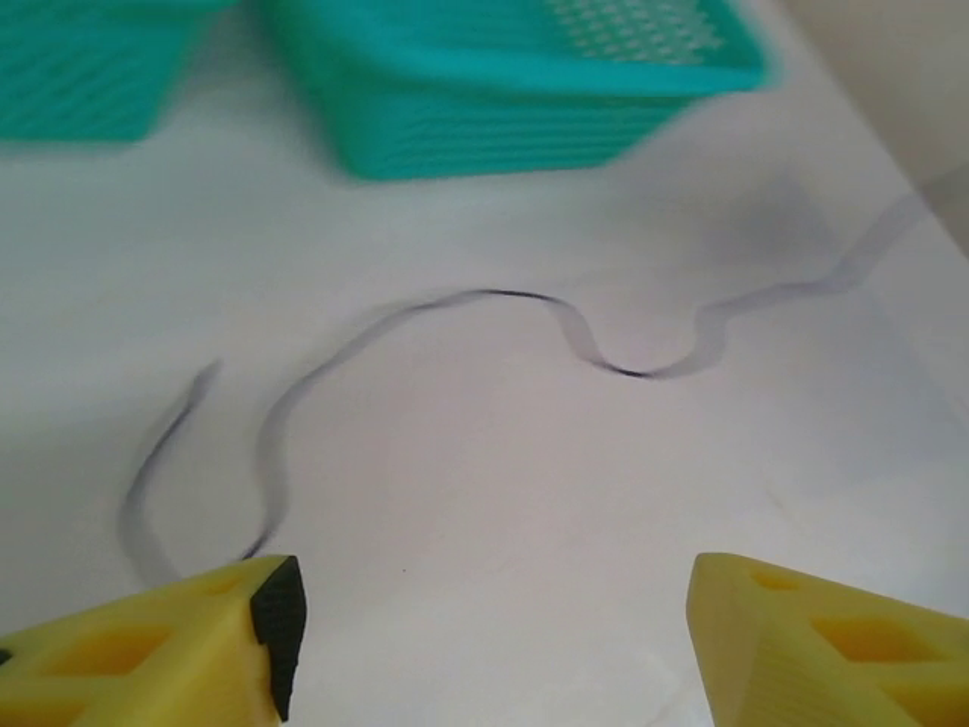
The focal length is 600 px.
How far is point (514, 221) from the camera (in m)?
0.331
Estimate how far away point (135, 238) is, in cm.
23.8
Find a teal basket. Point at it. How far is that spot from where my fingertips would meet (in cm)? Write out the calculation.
Where the fingertips would meet: at (495, 584), depth ≈ 9.4 cm
Teal basket: at (426, 87), depth ≈ 22.2 cm
Forward = object depth − fingertip depth = 22.2 − 9.4 = 12.8 cm
Right of the fingertips ≈ -2.4 cm
Down from the fingertips ≈ -13.8 cm
Distance = √(forward² + right² + down²) = √(12.8² + (-2.4)² + (-13.8)²) = 19.0 cm
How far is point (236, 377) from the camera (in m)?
0.230
